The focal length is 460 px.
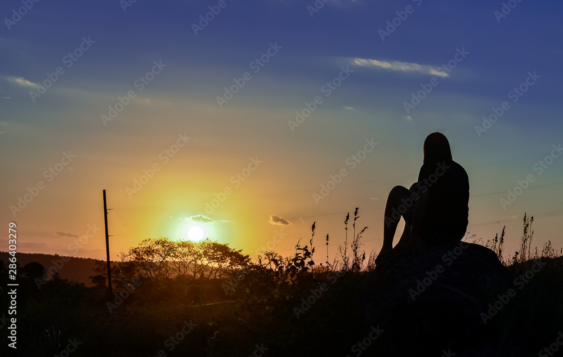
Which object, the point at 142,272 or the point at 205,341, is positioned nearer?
the point at 205,341

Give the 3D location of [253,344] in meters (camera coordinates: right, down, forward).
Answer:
(-0.43, 2.59, 7.20)

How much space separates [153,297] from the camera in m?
34.6

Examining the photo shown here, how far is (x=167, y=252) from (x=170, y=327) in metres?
34.6

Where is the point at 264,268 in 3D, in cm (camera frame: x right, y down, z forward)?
(-28, 148, 761)

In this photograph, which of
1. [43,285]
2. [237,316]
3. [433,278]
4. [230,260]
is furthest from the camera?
[230,260]

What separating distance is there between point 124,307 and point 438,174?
15.9 m

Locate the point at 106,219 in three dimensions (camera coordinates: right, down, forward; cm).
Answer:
(-1142, 266, 3017)

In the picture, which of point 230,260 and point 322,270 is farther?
point 230,260

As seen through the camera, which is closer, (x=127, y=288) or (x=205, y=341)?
(x=205, y=341)

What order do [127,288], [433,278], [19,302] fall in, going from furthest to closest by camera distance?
[127,288] → [19,302] → [433,278]

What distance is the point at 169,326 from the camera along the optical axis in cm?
1041

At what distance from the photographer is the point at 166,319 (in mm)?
11617

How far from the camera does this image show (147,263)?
141ft

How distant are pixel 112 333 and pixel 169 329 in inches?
46.3

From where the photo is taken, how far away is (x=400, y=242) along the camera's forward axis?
761 cm

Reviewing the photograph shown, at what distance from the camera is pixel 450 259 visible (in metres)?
6.86

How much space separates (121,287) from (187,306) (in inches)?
1212

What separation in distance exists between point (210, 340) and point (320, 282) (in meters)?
2.00

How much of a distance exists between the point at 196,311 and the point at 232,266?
110ft

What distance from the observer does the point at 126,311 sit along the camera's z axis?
1390cm

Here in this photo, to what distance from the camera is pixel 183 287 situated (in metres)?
38.7

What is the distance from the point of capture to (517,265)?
863 cm
